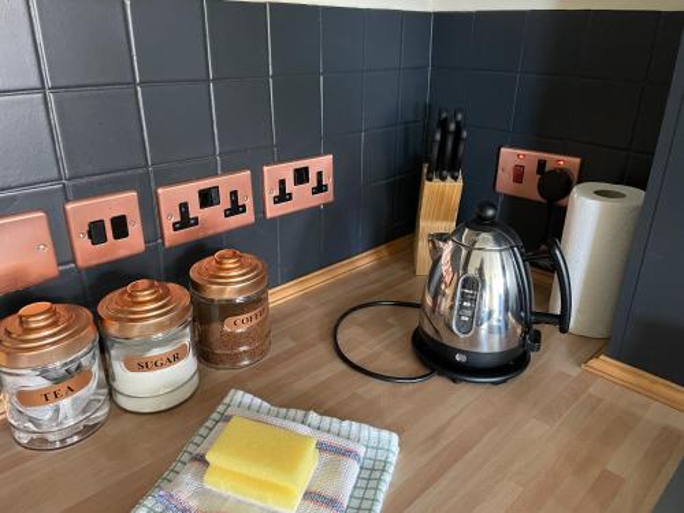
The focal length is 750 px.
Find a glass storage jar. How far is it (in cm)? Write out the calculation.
Location: (149, 345)
Edge pixels: (142, 279), (156, 411)
Size in pixels = √((156 - 142)² + (411 - 279)²) = 133 px
Real size ≈ 16.2 cm
Distance = focal length · real size / size in pixels = 750 · 16.2 / 133 = 91.4 cm
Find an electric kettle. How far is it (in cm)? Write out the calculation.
Location: (484, 301)
Edge pixels: (465, 380), (495, 207)
Size in pixels = √((495 - 465)² + (380 - 207)²) = 176 px
Real size ≈ 22.9 cm
Distance = focal length · real size / size in pixels = 750 · 22.9 / 176 = 97.6 cm
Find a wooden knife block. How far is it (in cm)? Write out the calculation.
Location: (434, 215)
Edge pixels: (416, 274), (449, 178)
Size in pixels = √((449 - 416)² + (274 - 178)²) = 102 px
Real size ≈ 17.0 cm
Distance = focal length · real size / size in pixels = 750 · 17.0 / 102 = 125.0 cm
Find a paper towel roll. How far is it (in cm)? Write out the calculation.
Location: (597, 252)
Edge pixels: (584, 335), (608, 183)
Size in pixels = √((608 - 584)² + (335 - 183)²) = 154 px
Real size ≈ 22.0 cm
Distance = focal length · real size / size in pixels = 750 · 22.0 / 154 = 107.1 cm
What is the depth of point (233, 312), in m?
1.00
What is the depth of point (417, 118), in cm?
137.2
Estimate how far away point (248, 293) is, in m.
0.98
